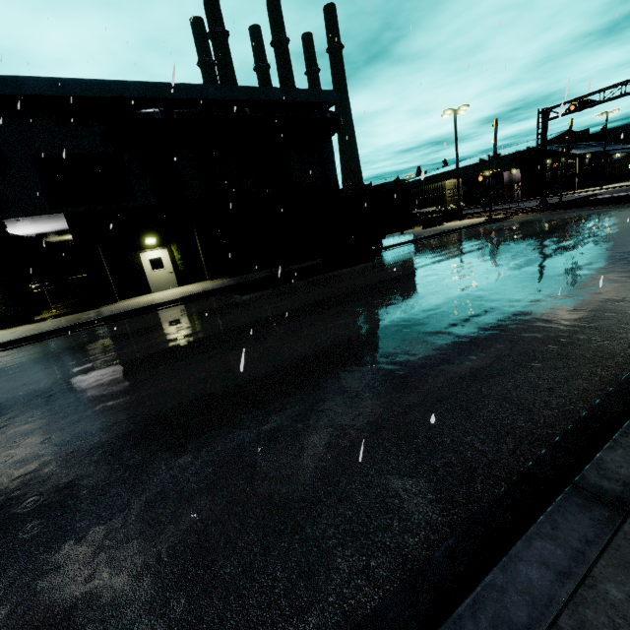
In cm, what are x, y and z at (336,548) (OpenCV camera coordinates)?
(17, 188, 254)

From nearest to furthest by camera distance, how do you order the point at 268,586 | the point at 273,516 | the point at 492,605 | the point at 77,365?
the point at 492,605 → the point at 268,586 → the point at 273,516 → the point at 77,365

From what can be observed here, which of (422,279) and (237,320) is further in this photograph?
(422,279)

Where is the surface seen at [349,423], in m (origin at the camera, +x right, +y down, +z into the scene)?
(0.45, 1.40, 4.04)

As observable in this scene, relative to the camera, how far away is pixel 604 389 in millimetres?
3818

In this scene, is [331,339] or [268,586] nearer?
[268,586]

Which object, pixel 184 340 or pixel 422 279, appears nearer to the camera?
pixel 184 340

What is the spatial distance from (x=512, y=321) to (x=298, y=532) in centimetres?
564

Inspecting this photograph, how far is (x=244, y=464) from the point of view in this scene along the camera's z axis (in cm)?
367

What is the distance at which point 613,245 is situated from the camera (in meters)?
10.9

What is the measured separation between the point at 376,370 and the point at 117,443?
4.06 m

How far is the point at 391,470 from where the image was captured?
3.21 m

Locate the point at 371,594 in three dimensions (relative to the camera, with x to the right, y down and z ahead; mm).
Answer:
(394, 1941, 2191)

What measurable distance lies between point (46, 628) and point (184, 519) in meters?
1.08

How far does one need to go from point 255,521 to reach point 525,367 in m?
4.13

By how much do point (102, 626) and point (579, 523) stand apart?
11.3 feet

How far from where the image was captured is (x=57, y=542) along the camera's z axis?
3068mm

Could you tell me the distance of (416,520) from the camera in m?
2.65

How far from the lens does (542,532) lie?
211cm

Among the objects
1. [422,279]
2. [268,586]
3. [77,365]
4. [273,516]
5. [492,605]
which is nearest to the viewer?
[492,605]

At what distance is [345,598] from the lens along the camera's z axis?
219cm

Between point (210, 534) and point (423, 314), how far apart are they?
6.22m

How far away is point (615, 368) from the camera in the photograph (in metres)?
4.18
